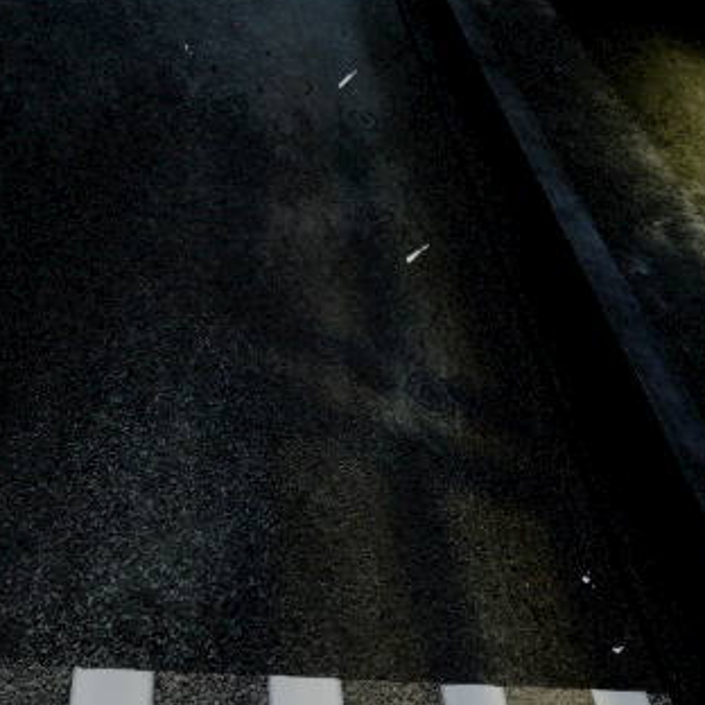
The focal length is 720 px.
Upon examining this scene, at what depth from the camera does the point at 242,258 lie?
4.10 m

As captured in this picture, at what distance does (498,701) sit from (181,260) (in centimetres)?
246

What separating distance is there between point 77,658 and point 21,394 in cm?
107

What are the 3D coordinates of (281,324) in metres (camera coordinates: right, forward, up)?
(-0.40, 3.92, 0.17)

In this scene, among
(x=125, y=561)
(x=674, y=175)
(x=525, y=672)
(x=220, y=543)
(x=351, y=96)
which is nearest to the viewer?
(x=125, y=561)

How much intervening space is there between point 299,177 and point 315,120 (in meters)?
0.76

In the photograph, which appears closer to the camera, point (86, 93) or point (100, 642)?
point (100, 642)

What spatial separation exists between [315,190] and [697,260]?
3598 mm

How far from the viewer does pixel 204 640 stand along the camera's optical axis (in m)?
2.85

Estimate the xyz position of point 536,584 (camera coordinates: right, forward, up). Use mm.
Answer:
(800, 3635, -1000)

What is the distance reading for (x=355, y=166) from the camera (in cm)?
512

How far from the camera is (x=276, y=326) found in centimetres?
390

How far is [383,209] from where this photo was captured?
4929 mm

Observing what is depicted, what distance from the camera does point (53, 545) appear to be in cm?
280

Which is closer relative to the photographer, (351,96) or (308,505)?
(308,505)

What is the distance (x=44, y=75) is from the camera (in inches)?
172

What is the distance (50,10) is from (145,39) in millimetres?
730

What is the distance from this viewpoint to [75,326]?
3.37m

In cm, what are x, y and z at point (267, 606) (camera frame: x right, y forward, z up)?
(-35, 303, -96)

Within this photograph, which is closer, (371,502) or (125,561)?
(125,561)

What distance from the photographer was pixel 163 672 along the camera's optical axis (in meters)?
2.73

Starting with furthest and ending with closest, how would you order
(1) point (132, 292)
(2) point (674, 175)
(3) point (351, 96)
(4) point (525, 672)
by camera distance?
1. (2) point (674, 175)
2. (3) point (351, 96)
3. (1) point (132, 292)
4. (4) point (525, 672)

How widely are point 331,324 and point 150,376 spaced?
111 cm
